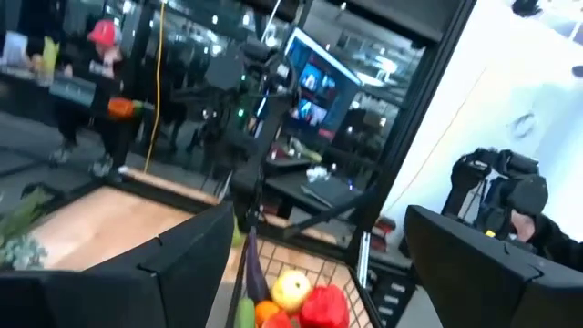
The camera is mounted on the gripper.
(1) If I'm looking through this camera, how far away is the basket near <326, 271>? Give it in centimetres. A rough figure will do. Just the number.
Solution: 79
(2) The spot at <384, 200>: less than 110 cm from camera?
Solution: Yes
(3) How far is the spot at <289, 97> from me, looking through this camera? Give it in centimetres. A rough figure will do. Just the number.
Solution: 80
(4) Tell me the distance from the camera to the spot at <325, 99>. Give it in centimetres. A rough figure will do. Just the number.
Solution: 134
(5) Distance of the spot at <322, 235> from the lens? Give it in centimetres. A rough figure will do. Just the number.
Solution: 98
(6) If you measured from the camera, would the spot at <551, 146> or the spot at <268, 204> be closer?
Solution: spot at <268, 204>
(7) What distance is the spot at <427, 253> from the camera at? Give it in centimetres. A rough figure will do. Just the number.
Solution: 9
(8) what is distance between the basket near <326, 271> and the spot at <322, 235>
Give it in centimetres. A rough figure will do. Just the number.
Solution: 20
